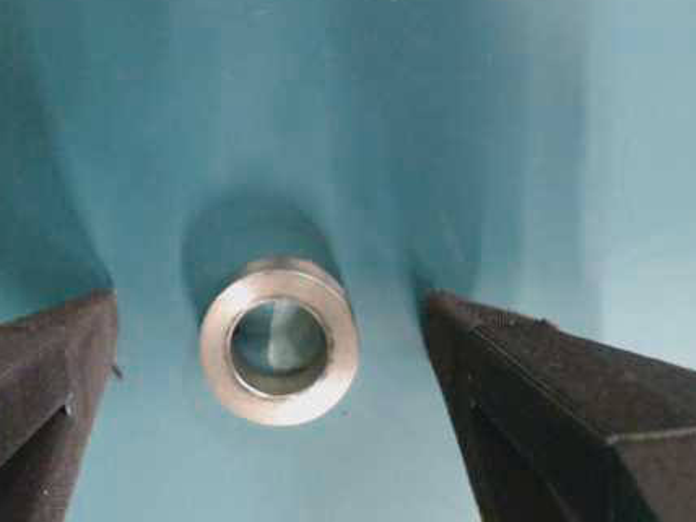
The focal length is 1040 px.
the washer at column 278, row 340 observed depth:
16 cm.
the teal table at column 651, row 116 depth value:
16 cm.
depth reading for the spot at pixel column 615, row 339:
16 cm.
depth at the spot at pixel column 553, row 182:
16 cm.
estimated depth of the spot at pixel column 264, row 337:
16 cm.
